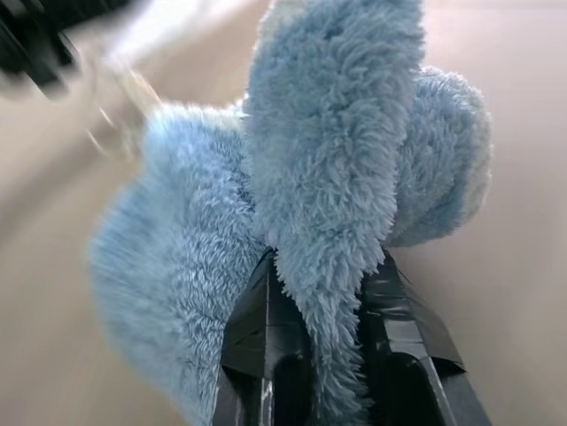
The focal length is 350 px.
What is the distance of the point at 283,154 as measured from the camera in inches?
2.52

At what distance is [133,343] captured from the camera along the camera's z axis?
95 mm

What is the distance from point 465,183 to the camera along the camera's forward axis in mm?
80

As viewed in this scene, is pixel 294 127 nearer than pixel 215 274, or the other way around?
pixel 294 127

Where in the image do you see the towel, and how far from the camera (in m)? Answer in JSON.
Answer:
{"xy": [329, 134], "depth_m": 0.059}

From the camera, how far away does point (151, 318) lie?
91mm

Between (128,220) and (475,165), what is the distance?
95 mm

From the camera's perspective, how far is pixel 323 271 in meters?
0.06

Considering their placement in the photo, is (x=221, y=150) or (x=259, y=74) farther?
(x=221, y=150)

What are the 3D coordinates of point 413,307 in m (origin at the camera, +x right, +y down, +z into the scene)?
(0.023, 0.016, 0.061)

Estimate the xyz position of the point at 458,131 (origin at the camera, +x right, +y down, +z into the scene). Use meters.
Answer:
(0.038, -0.018, 0.074)

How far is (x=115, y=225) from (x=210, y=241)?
3.7cm

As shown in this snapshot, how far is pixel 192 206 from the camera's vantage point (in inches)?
3.76

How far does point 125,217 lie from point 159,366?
0.04 metres

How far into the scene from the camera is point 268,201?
2.69 inches

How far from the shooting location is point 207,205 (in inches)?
3.69
